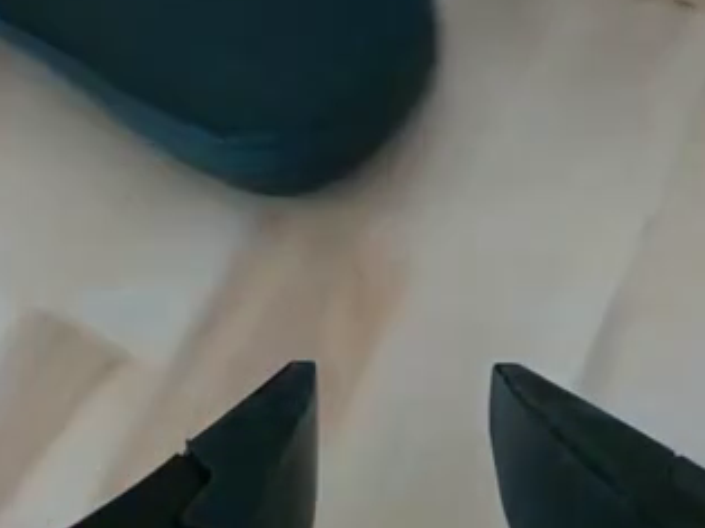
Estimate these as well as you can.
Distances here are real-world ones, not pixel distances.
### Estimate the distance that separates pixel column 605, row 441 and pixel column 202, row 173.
Approx. 13.5 cm

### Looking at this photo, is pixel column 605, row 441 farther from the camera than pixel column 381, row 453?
No

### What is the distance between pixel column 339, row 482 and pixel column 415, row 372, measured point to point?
Approx. 3.0 cm

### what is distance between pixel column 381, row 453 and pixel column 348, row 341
Approx. 2.7 cm

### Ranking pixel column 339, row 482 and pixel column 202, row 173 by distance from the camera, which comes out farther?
Pixel column 202, row 173

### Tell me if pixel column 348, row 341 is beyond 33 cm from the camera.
No

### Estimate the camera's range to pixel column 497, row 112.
Approx. 18.3 cm

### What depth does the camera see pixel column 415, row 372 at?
Approx. 16.6 cm

